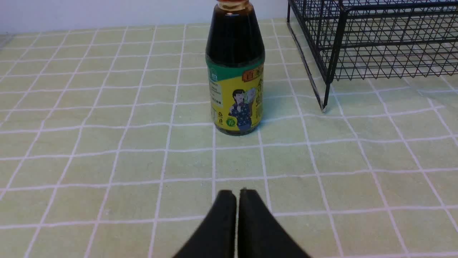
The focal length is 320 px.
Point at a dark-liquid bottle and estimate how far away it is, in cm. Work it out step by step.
Pixel: (236, 71)
Endpoints: (207, 67), (263, 67)
Size in pixels = 263 - 207 = 56 px
Actual size ≈ 5.2 cm
Depth = focal length * actual size / size in pixels = 320 * 5.2 / 56 = 29.7 cm
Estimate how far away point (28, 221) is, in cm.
27.5
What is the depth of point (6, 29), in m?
0.542
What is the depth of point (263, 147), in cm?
32.8
